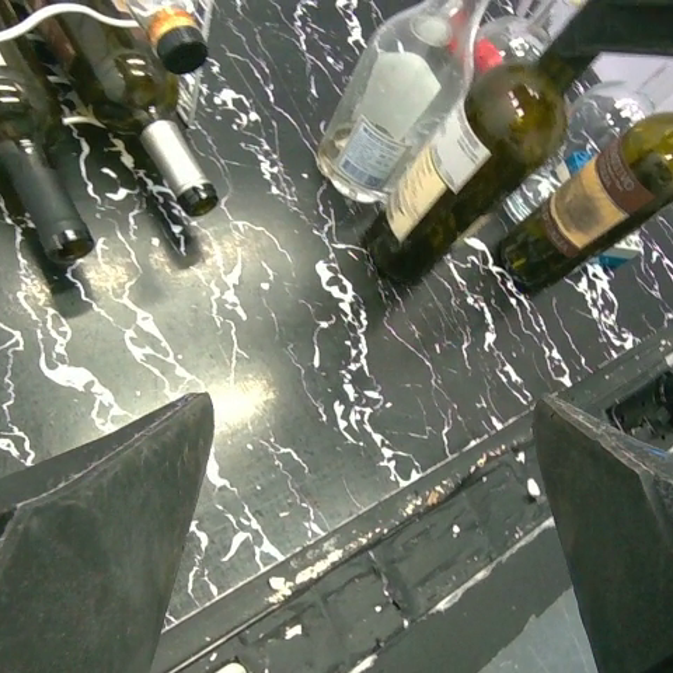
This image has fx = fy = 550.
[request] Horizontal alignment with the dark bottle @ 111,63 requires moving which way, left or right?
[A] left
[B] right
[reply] A
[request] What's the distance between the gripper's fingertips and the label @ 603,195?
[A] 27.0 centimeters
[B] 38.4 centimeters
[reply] B
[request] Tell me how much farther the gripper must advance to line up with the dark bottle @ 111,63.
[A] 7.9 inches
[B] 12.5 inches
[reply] B
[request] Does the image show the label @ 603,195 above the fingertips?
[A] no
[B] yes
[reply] B
